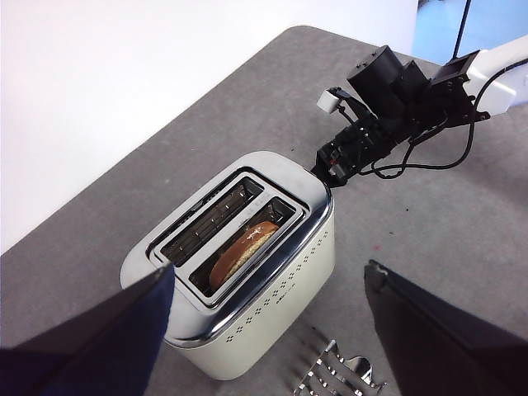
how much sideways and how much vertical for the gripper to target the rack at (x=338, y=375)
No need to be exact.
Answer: right 89 millimeters, then down 314 millimeters
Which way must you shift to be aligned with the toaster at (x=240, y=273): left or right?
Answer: left
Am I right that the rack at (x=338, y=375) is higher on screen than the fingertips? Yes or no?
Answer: no
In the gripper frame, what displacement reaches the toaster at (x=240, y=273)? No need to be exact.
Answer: left 31 millimeters, then down 140 millimeters, then forward 226 millimeters
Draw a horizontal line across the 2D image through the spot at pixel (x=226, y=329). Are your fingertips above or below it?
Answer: above
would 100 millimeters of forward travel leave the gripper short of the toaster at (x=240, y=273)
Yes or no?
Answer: yes
